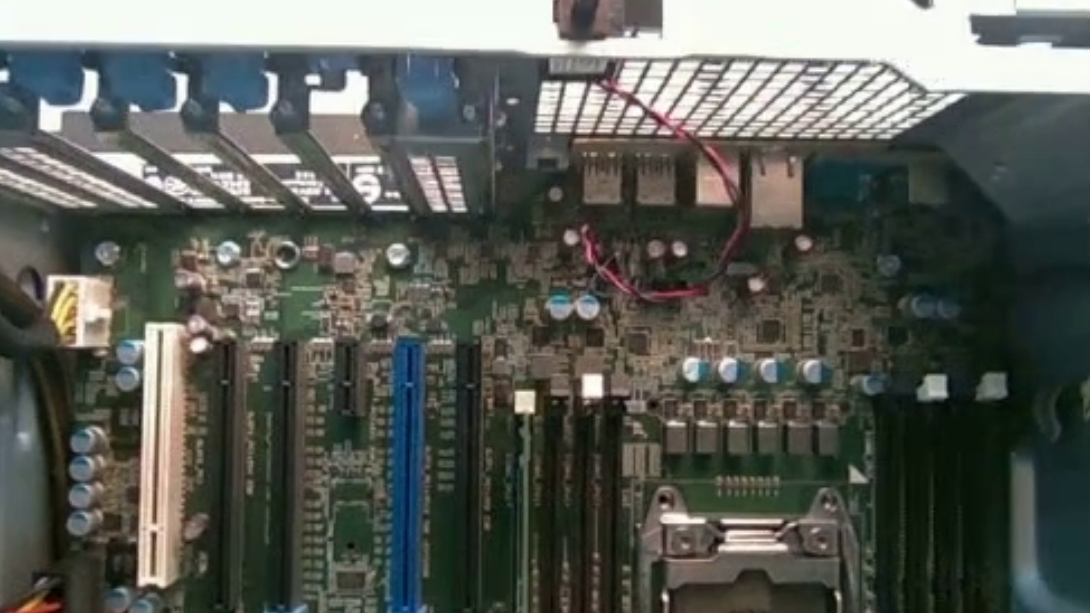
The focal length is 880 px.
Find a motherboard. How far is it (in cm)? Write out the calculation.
Pixel: (392, 455)
Edge pixels: (73, 510), (905, 439)
Span in pixels = √((905 - 73)² + (510 - 439)²) = 835 px
True span ≈ 28.2 cm
Distance from the camera = focal length × true span / span in pixels = 880 × 28.2 / 835 = 29.7 cm
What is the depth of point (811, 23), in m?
0.159
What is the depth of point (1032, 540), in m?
0.297
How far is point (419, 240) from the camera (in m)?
0.306
